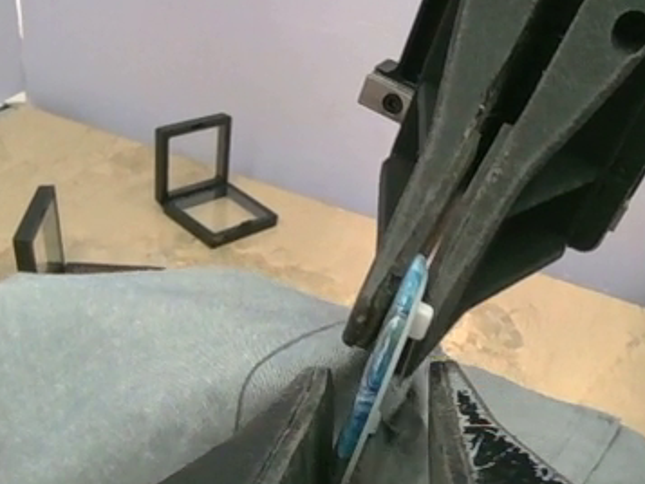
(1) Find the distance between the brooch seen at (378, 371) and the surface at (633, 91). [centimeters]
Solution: About 9.2 cm apart.
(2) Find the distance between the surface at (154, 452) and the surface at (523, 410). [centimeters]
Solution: About 37.0 cm apart.
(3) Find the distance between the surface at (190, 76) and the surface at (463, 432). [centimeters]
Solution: About 69.3 cm apart.
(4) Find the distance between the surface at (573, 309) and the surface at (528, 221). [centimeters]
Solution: About 47.1 cm apart.
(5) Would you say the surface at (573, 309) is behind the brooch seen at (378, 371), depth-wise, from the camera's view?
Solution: yes
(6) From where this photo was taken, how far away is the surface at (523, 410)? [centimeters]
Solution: Looks like 50.5 cm.
